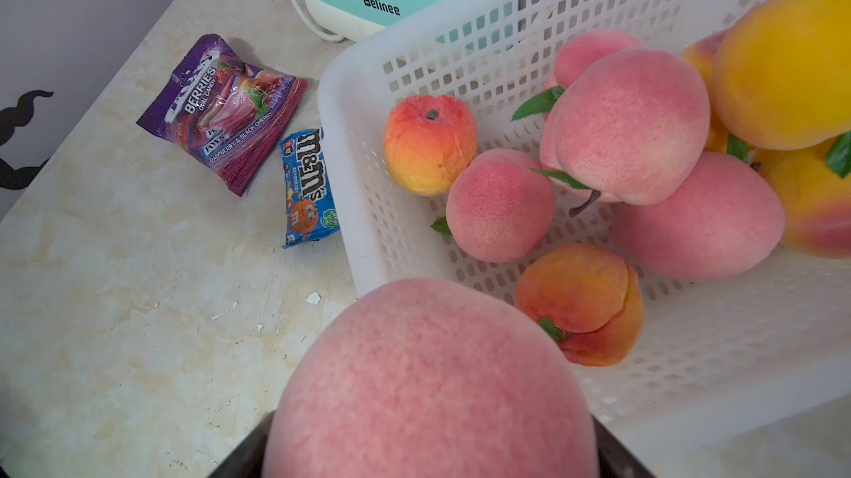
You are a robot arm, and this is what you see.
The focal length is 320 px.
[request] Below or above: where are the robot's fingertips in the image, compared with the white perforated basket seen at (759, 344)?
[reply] below
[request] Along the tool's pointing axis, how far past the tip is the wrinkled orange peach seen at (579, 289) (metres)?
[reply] 0.089 m
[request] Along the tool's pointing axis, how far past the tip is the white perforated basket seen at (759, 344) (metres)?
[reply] 0.059 m
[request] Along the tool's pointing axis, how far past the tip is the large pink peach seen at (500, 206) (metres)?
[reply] 0.128 m
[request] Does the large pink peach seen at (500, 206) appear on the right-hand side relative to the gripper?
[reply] yes
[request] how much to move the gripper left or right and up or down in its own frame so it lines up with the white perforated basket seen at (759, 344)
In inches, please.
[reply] right: 6.5 in / down: 0.9 in
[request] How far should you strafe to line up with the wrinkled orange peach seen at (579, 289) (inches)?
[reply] right: 3.5 in
